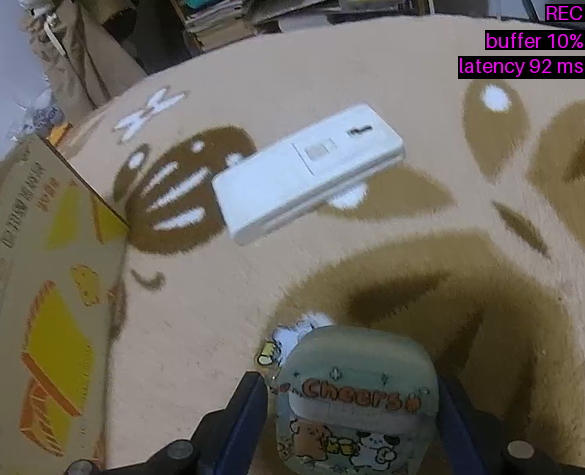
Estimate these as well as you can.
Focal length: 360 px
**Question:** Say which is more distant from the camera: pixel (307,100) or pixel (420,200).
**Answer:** pixel (307,100)

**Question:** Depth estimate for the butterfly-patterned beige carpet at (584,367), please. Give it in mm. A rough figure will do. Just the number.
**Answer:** 102

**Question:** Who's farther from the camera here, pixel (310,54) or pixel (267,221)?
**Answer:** pixel (310,54)

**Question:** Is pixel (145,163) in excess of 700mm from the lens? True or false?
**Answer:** false

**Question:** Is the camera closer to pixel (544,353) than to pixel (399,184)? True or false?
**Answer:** true

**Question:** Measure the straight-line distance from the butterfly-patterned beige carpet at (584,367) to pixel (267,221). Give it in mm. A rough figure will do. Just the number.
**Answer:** 169

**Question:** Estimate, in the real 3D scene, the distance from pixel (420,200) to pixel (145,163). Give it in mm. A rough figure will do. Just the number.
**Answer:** 227

